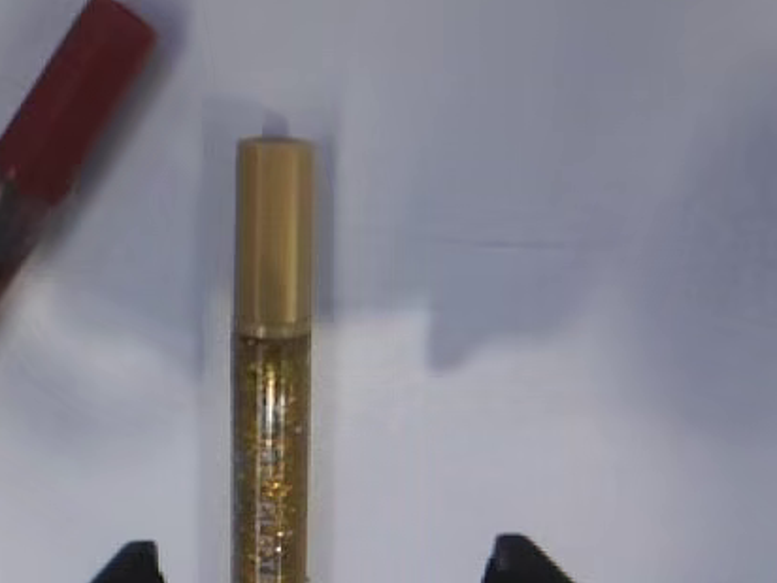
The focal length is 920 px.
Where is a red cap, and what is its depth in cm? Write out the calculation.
Pixel: (99, 61)
Endpoints: (18, 187), (132, 14)
Size in the image = sqrt((132 - 18)^2 + (187 - 14)^2) = 207 px
Actual size: about 3.3 cm
Distance = focal length * actual size / size in the image = 920 * 3.3 / 207 = 14.7 cm
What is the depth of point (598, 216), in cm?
16.2
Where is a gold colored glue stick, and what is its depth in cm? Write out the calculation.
Pixel: (274, 265)
Endpoints: (232, 462), (305, 463)
Size in the image = sqrt((305 - 232)^2 + (463 - 462)^2) = 73 px
Actual size: about 1.3 cm
Distance = focal length * actual size / size in the image = 920 * 1.3 / 73 = 16.4 cm
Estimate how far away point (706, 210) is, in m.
0.161
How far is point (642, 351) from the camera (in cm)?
16.9
